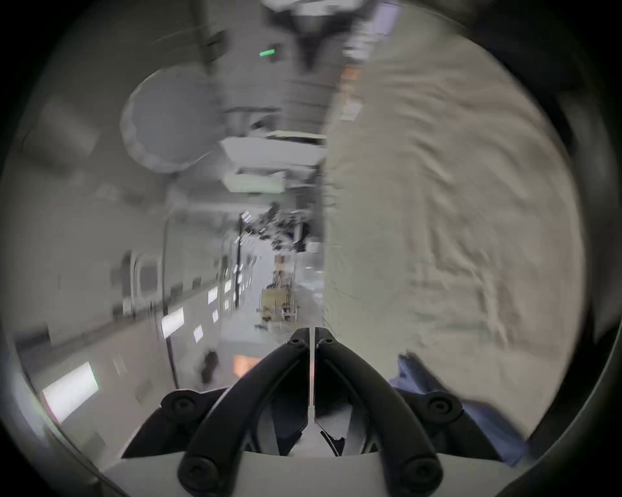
What's the depth of the spot at (256, 356) in this frame, in inches? 252.4 inches
In this picture, how far from the camera is the spot at (414, 363), in inches? 12.2 inches
I'd like the distance from the camera to the spot at (299, 180). [inches] 179.3 inches
how far behind the spot at (430, 351), depth-wise, is the spot at (389, 201), in inches? 7.2 inches
Give the 3D distance separating the spot at (230, 226) and the spot at (199, 154). [inches] 255.9 inches
The spot at (199, 154) and the spot at (230, 226): which is further from the camera? The spot at (230, 226)
How much is the distance from the spot at (430, 351) to the spot at (299, 180), in inches? 187.1 inches
In three-dimensional space, how far apart are the spot at (256, 356) and the spot at (389, 201), in inches? 307.3 inches
